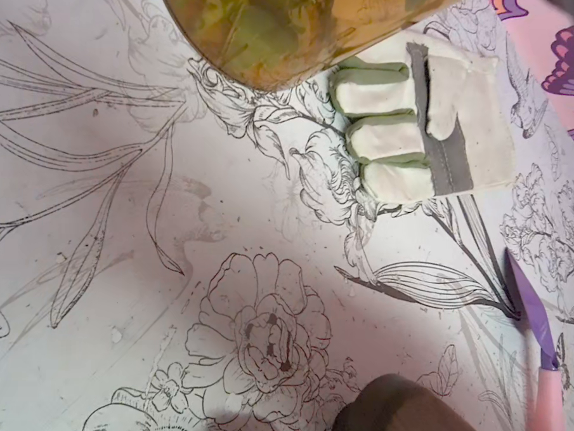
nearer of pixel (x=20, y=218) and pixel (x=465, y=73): pixel (x=20, y=218)
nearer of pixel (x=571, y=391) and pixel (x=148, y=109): pixel (x=148, y=109)
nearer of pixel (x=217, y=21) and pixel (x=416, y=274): pixel (x=217, y=21)
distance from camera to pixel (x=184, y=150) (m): 0.239
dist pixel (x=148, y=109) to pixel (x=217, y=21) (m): 0.058
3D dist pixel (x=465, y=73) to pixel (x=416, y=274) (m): 0.199
